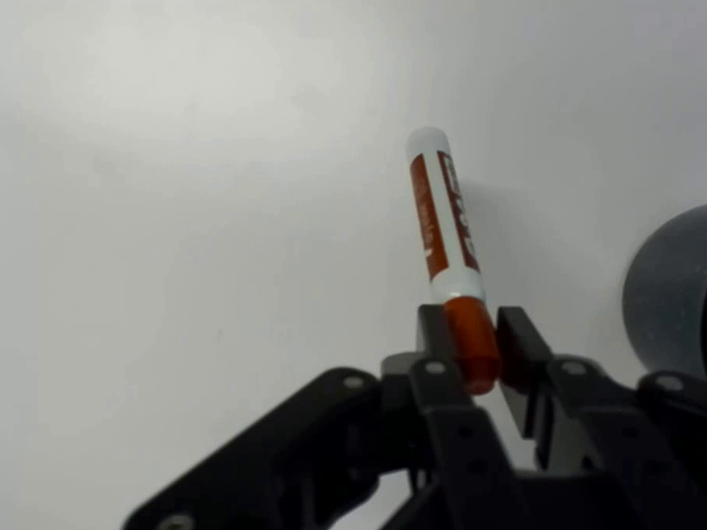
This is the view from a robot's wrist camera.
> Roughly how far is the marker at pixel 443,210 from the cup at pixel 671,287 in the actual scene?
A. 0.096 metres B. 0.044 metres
A
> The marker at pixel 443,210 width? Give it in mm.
15 millimetres
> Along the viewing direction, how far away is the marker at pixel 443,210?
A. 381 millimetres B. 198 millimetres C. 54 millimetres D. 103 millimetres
B
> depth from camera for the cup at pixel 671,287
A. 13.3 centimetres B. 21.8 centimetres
B
